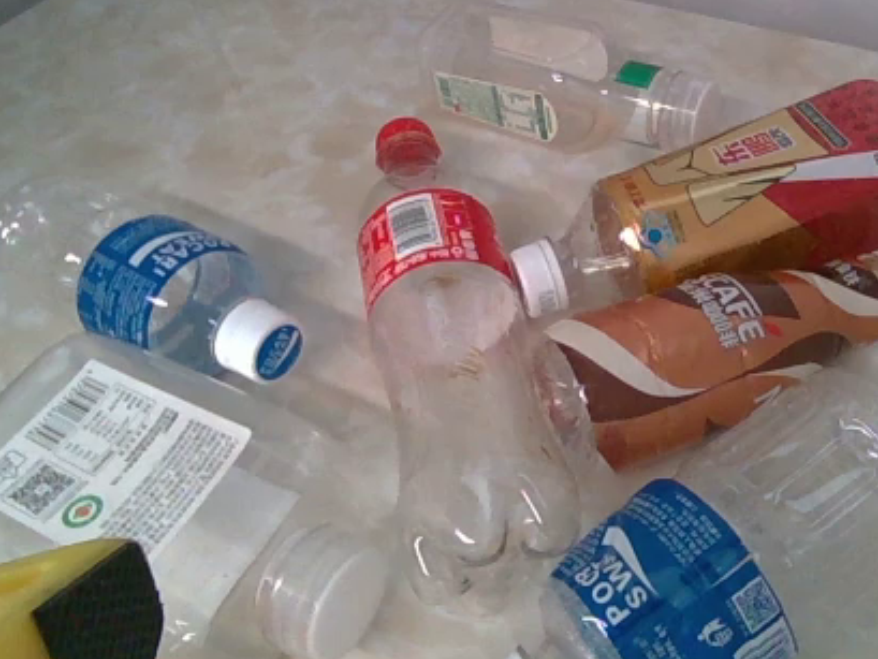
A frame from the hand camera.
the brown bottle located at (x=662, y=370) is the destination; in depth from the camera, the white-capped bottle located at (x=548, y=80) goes closer
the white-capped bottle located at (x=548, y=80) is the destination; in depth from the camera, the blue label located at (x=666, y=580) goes farther
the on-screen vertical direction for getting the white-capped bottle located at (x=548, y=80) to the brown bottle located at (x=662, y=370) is down
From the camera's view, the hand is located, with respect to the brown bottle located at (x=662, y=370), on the left.
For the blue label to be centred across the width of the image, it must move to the left.
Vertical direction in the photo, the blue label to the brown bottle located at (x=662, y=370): up.
